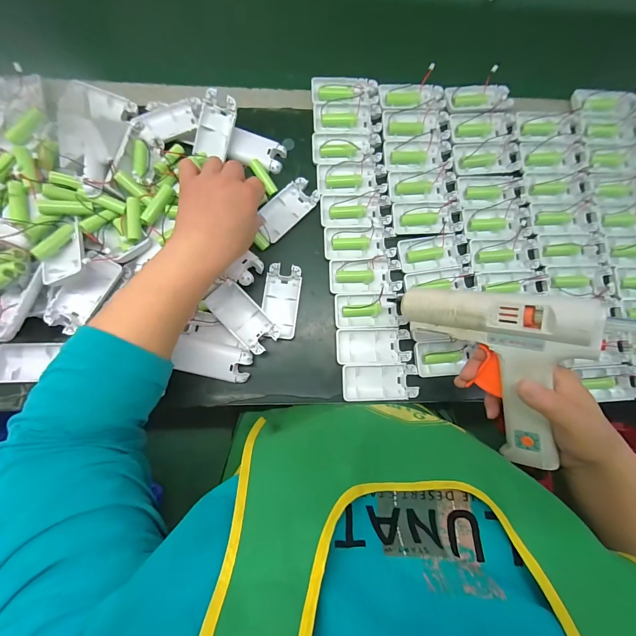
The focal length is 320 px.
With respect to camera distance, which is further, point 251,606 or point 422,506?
point 422,506

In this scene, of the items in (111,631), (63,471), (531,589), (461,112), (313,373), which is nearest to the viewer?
(111,631)

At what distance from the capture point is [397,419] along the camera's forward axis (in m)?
0.316

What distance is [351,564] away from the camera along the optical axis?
207mm

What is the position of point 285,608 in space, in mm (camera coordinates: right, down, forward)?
(-18, 164, 181)

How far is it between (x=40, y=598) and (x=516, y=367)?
376mm

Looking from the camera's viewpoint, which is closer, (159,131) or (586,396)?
(586,396)

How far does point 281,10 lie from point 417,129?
0.295m

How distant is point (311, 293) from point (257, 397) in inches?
5.95

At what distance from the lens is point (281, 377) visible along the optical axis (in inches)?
16.18

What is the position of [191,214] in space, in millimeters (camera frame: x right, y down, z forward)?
(-122, -100, 309)

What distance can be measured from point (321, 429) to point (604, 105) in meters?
0.631

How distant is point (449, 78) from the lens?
0.587 metres

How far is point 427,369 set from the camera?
41.8 centimetres

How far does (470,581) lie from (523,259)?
39.6 centimetres

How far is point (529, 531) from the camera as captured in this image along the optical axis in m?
0.224

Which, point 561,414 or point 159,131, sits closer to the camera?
point 561,414

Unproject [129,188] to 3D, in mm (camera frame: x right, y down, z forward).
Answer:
(-214, -147, 363)

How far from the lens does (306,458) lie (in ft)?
0.876

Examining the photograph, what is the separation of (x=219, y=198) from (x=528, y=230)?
40.7 cm

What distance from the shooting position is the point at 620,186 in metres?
0.480

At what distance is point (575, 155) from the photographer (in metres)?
0.470

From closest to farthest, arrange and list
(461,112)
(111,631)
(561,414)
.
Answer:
(111,631) < (561,414) < (461,112)
